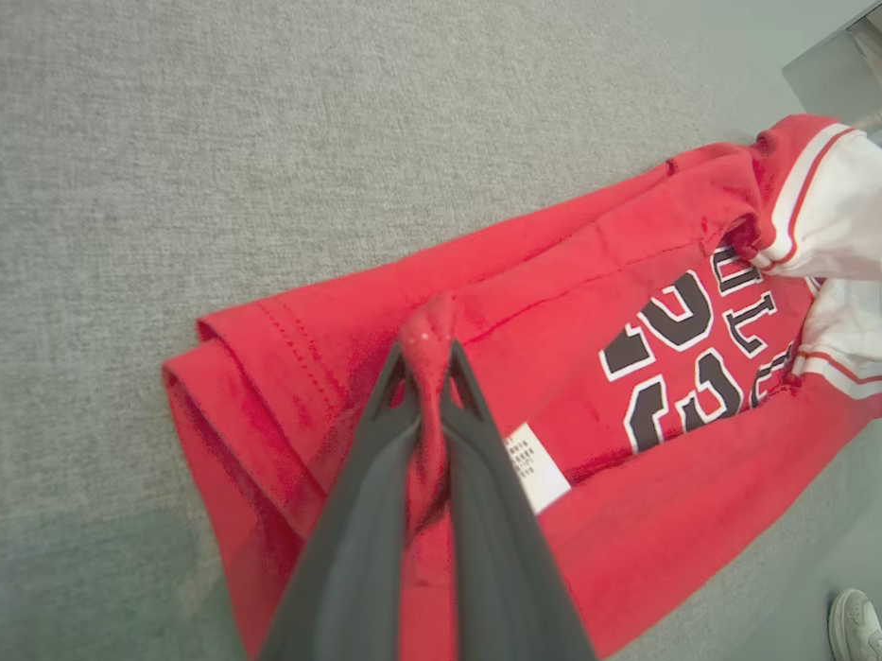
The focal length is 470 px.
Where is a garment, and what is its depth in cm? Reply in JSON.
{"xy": [537, 287], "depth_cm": 15.8}
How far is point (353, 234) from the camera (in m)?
0.137
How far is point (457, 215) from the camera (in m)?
0.157
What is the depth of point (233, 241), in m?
0.120
